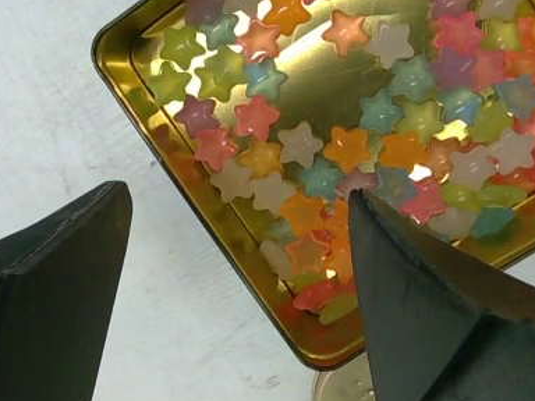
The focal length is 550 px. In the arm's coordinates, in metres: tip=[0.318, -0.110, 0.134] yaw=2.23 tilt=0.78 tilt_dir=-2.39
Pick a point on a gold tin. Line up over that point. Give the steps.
Gold tin: at (121, 36)
Spot straight below the gripper: (268, 145)
Gap right in the picture ≈ -0.061 m
Gap up in the picture ≈ 0.049 m
Picture right, in the arm's axes = (cos(yaw), sin(yaw)) = (cos(2.23), sin(2.23)) = (-0.612, 0.790)
Picture up, in the arm's axes = (-sin(yaw), cos(yaw)) = (-0.790, -0.612)
Move = gap right × picture right + gap up × picture up = -0.061 × (-0.612, 0.790) + 0.049 × (-0.790, -0.612) = (-0.001, -0.078) m
New position = tip + move = (0.318, -0.110) + (-0.001, -0.078) = (0.317, -0.188) m
Distance to move = √((-0.001)² + (-0.078)²) = 0.078 m
Already lined up (within 0.02 m)? 0.078 ≥ 0.02, so no
